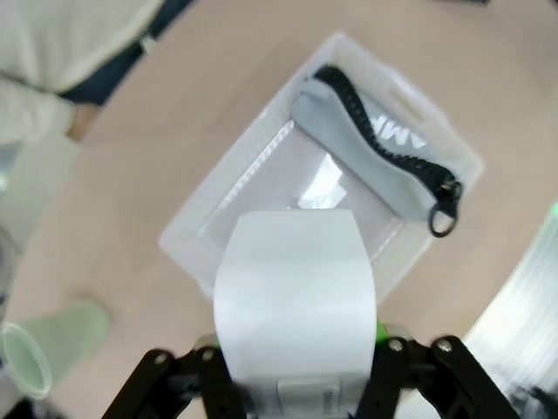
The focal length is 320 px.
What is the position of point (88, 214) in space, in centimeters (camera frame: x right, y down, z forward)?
(-27.1, 0.0, 39.4)

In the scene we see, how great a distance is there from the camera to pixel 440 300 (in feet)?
1.212

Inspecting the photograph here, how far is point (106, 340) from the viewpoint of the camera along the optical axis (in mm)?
398

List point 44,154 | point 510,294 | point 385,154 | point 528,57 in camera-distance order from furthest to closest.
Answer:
point 44,154, point 510,294, point 528,57, point 385,154

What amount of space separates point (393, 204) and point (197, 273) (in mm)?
225

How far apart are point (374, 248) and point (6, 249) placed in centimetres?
179.4

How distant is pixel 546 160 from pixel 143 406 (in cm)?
54.6

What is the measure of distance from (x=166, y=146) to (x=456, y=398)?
0.395m

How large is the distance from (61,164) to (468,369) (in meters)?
1.535

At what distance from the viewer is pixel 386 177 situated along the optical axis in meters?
0.307

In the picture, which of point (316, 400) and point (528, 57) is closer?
point (316, 400)

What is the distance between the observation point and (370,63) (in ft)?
0.970

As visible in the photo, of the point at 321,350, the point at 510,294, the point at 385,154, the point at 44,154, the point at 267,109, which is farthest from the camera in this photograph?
the point at 44,154

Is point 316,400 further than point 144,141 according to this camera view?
No

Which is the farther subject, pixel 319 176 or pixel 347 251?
pixel 319 176

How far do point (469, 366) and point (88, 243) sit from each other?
18.05 inches

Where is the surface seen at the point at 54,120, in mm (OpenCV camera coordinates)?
(-345, -143, 385)

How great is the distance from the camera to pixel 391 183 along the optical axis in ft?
1.010

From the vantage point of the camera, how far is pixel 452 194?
0.902 ft

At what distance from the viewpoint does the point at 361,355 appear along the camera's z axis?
0.087 m

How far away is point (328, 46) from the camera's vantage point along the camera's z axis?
296 millimetres

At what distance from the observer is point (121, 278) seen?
39.3 cm

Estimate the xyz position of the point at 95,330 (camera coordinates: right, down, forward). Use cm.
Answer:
(-25.0, 15.8, 36.0)
